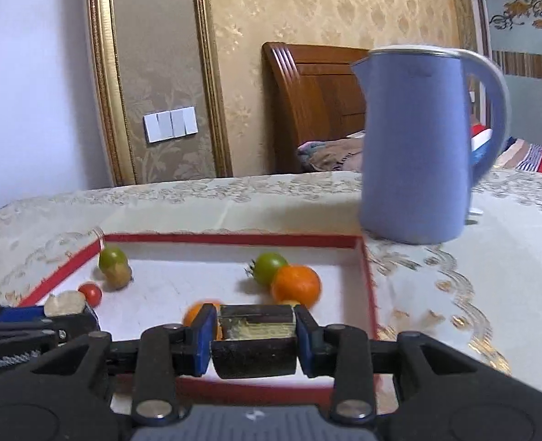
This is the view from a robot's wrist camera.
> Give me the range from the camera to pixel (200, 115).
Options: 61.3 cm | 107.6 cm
107.6 cm
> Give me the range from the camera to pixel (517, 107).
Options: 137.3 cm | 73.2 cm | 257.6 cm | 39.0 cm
257.6 cm
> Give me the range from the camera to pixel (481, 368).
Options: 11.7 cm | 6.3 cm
6.3 cm
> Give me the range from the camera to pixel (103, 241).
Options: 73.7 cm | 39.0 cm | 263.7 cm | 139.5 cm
39.0 cm
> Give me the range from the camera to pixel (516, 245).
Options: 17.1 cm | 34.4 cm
34.4 cm
